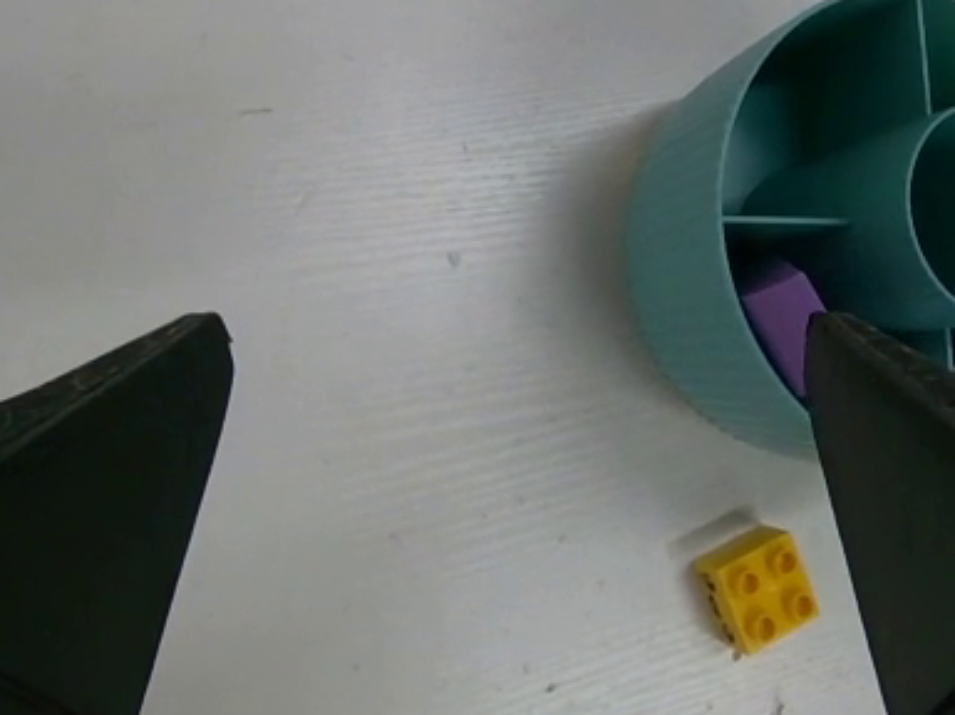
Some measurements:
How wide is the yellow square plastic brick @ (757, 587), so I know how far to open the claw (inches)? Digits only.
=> 1.3
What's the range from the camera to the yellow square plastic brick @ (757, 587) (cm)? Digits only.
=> 33.0
